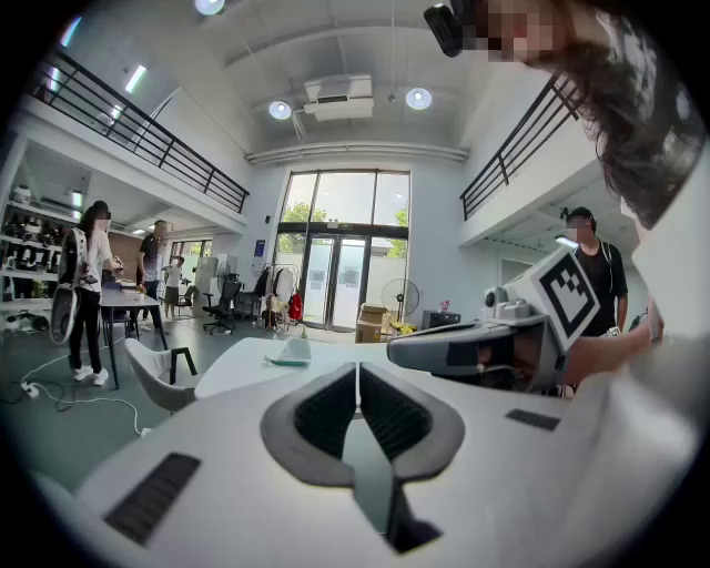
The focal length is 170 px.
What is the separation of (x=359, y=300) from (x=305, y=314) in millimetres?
1435

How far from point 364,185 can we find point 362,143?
1.06 meters

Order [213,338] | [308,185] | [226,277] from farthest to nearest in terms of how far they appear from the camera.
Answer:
[308,185], [226,277], [213,338]

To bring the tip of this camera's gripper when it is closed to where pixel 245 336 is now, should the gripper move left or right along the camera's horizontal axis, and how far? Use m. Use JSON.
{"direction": "left", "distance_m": 2.041}

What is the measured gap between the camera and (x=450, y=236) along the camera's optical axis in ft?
11.10

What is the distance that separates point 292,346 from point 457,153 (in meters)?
5.04

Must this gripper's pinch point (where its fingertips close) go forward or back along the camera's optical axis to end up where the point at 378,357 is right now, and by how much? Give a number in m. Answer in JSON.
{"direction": "forward", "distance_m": 0.738}

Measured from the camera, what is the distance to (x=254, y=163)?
400.3cm

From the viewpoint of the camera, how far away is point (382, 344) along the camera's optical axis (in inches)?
42.84

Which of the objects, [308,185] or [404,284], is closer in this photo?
[404,284]

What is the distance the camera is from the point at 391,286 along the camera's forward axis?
356.8cm

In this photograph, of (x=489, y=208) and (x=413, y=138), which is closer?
(x=489, y=208)

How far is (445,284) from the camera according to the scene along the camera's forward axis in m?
3.30

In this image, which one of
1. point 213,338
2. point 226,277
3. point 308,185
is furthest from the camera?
point 308,185

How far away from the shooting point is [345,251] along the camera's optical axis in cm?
402.4

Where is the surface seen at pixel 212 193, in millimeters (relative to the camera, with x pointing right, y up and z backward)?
(-3502, 2134, -3042)

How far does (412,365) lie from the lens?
129 mm

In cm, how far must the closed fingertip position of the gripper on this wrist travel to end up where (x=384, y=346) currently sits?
103.4

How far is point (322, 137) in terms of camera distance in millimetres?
3578

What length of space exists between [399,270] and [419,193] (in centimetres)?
191.0

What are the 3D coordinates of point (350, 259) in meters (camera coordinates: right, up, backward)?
(-0.139, 0.525, -3.993)

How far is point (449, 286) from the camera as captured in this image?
3.28 meters

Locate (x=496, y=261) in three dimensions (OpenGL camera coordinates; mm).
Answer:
(3278, 454, -3195)

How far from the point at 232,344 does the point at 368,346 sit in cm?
246.0

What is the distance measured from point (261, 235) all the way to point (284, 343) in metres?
4.04

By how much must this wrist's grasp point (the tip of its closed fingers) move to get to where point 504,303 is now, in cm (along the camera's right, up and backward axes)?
(13.0, 3.2, -1.4)
